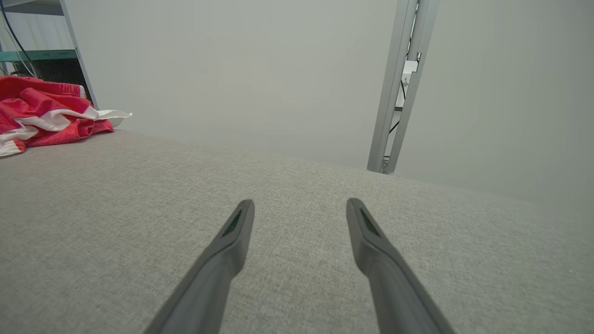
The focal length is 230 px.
Which lies at a shorter distance from the camera: pixel 529,127 or pixel 519,252?

pixel 519,252

Pixel 440,181 and pixel 138,298: which of them is farther from the lens?

pixel 440,181

camera to pixel 310,52 distance pls

506 mm

Could you work out the distance between pixel 138,298 and pixel 321,165?

233 mm

